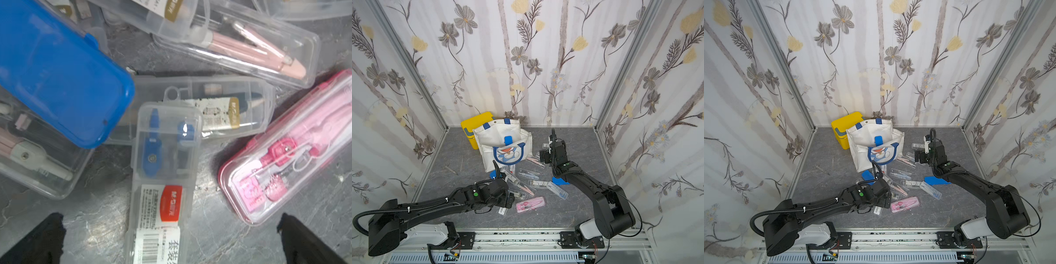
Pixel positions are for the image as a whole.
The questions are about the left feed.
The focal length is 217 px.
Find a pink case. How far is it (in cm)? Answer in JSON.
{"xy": [299, 145], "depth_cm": 17.4}
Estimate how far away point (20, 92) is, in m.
0.118
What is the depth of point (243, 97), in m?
0.163
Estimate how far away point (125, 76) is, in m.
0.121
